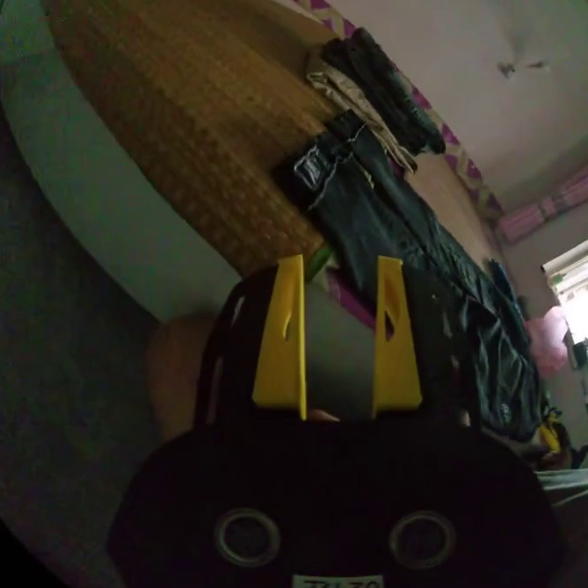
closer one (point (491, 189), point (452, 112)) = point (452, 112)
farthest of point (385, 214) and point (531, 282) = point (531, 282)
point (431, 103) observed depth = 149 centimetres
point (456, 171) distance to camera = 184 centimetres
